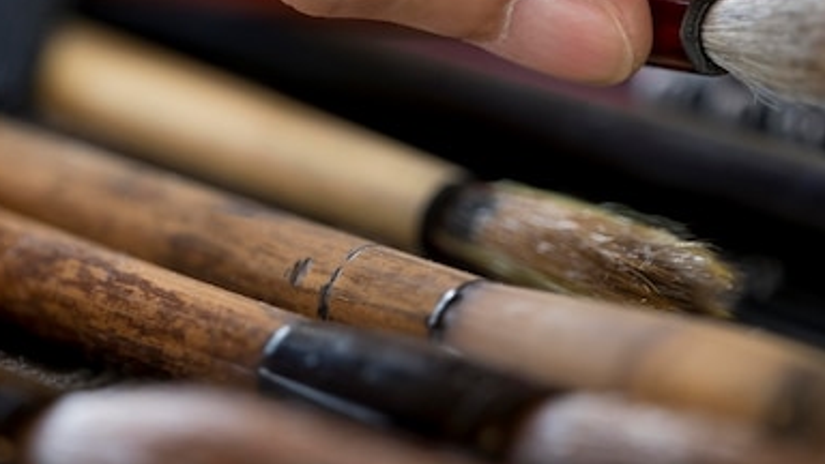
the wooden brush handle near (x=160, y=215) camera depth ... 311 millimetres
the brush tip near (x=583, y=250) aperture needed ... 10 millimetres
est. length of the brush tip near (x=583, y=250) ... 35 millimetres
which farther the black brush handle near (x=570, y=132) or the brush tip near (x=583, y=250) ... the black brush handle
